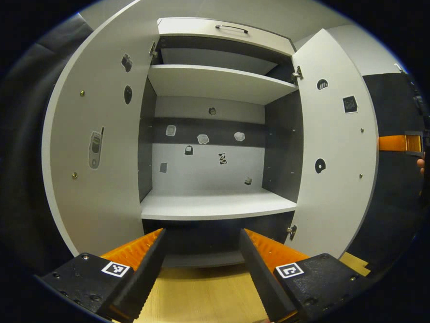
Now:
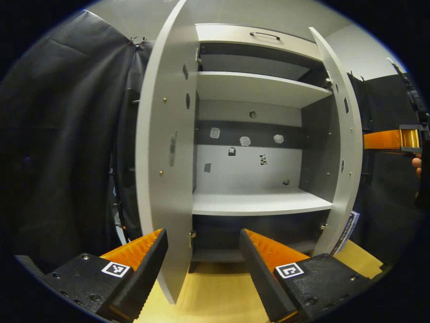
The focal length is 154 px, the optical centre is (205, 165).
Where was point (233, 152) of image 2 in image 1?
[190, 151]
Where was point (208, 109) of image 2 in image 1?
[165, 106]
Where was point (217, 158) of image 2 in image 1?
[173, 157]
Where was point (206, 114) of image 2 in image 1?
[162, 110]
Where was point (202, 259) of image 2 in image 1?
[166, 265]
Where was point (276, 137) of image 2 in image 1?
[236, 134]
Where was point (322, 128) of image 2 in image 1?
[286, 124]
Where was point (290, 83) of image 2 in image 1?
[255, 78]
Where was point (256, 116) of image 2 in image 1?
[216, 113]
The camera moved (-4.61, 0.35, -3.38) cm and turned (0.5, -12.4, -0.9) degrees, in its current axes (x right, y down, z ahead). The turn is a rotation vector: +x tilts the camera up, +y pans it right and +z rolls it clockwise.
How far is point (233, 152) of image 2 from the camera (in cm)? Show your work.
Same point in image 1: (190, 151)
Lens distortion: small
Without the rotation = (190, 151) rotated by (-0.5, 12.4, 0.9) degrees = (224, 152)
Shift in x = 224 - 233 = -9 px, too small to triangulate
Depth: about 65.1 cm
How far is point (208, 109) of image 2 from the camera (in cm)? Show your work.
Same point in image 1: (165, 106)
Lens distortion: too large to triangulate
Depth: about 64.3 cm
